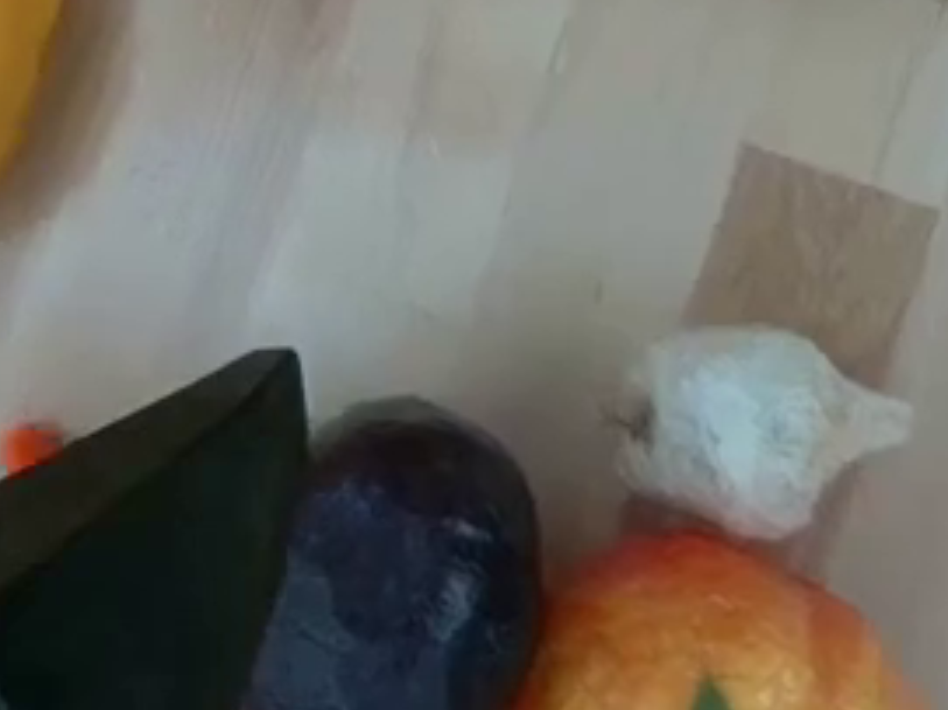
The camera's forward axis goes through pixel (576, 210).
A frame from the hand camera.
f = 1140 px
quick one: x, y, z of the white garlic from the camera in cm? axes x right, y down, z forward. 3.1, 3.9, 20.3
